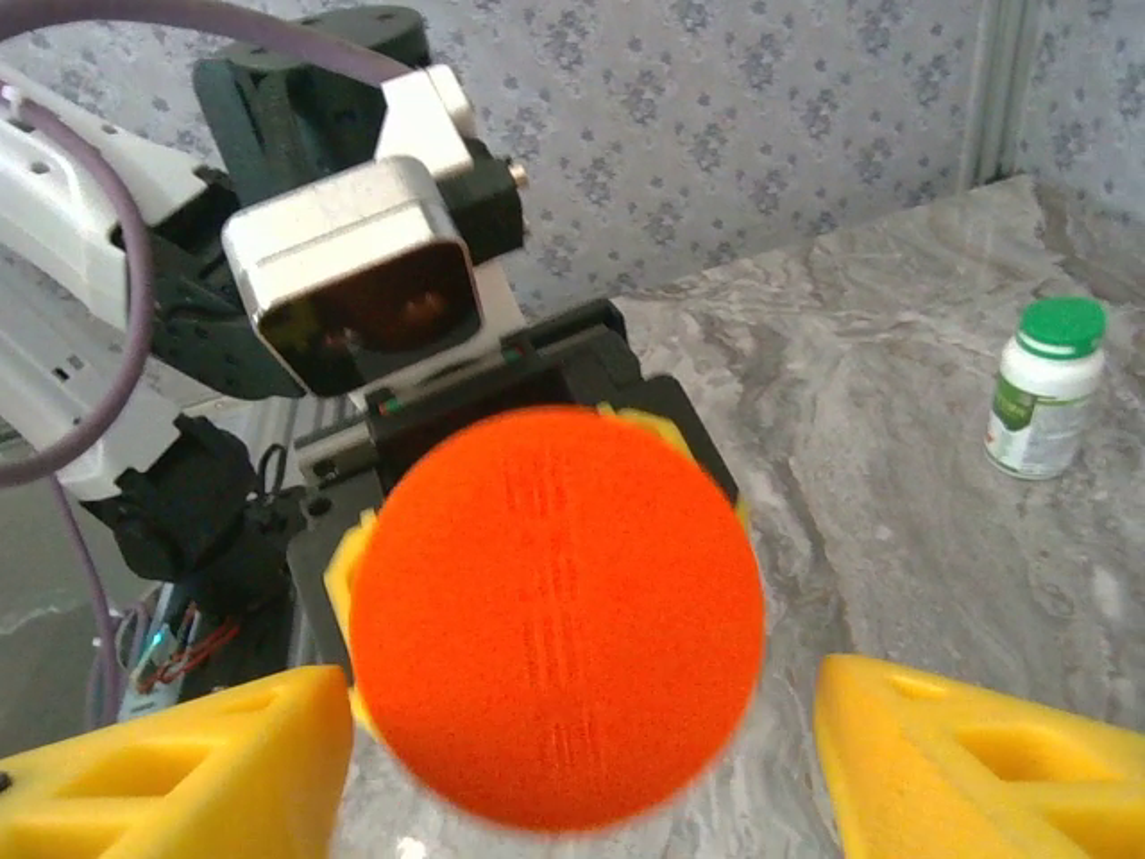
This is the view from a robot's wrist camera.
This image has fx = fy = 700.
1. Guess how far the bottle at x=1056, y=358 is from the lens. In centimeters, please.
37.7
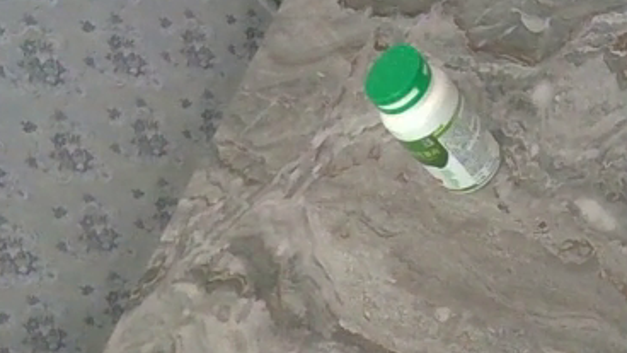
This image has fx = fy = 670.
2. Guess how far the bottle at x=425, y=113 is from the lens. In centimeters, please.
40.2
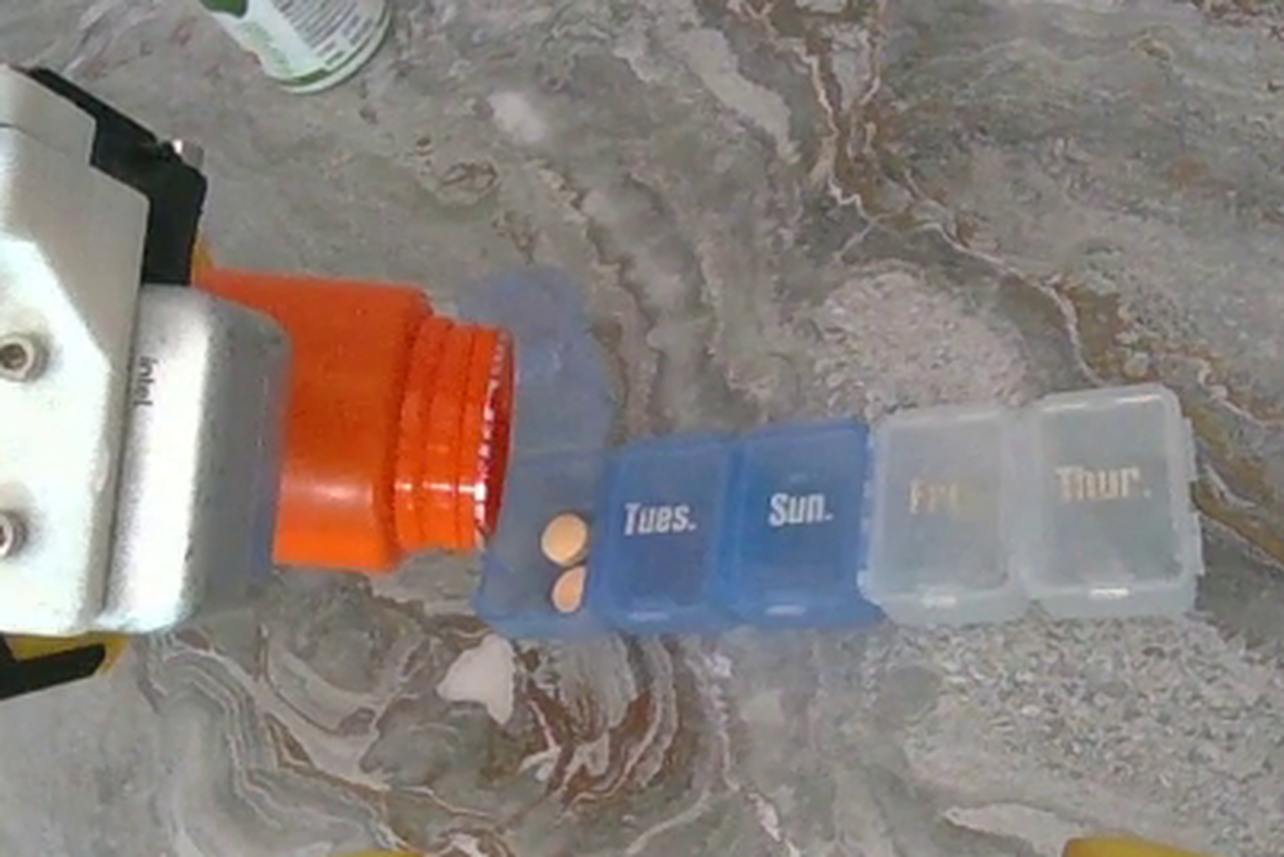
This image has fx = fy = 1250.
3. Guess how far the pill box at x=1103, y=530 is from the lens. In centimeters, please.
22.4
